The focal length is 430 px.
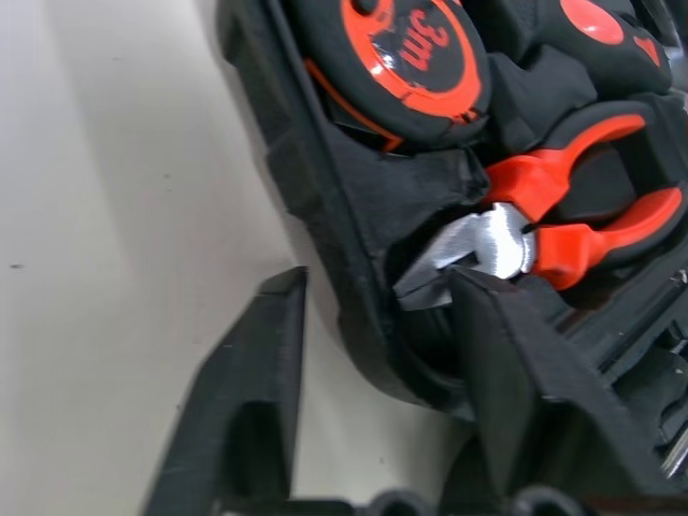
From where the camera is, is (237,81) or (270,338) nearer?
(270,338)

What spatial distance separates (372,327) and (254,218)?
0.134ft

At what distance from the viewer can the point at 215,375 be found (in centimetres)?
7.3

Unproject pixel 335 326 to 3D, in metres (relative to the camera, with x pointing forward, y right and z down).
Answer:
(0.114, -0.002, 0.018)

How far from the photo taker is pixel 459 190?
0.117 m

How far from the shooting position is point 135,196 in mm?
99

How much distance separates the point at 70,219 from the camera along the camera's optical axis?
0.092 m

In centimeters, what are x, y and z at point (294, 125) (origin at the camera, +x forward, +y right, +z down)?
(9.9, -1.1, -3.1)

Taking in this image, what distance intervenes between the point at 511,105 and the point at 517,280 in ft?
0.174

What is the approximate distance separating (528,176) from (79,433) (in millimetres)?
129

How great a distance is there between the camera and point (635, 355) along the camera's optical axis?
0.438 feet

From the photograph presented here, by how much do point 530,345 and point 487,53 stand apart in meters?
0.100

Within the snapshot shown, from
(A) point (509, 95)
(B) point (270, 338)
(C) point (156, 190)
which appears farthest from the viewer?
(A) point (509, 95)

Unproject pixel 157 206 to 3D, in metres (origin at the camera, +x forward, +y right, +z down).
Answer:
(0.101, -0.044, -0.013)

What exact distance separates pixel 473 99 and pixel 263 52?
0.192 feet

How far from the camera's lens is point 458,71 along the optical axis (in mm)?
116

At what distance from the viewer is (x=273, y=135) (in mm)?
109

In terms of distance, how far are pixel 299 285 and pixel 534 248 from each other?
73 mm

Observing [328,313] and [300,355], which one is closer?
[300,355]

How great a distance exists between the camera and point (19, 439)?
7.9 cm

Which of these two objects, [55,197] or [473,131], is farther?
[473,131]

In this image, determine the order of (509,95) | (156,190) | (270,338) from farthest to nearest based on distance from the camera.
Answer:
(509,95)
(156,190)
(270,338)

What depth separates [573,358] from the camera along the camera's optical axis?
6.9 cm
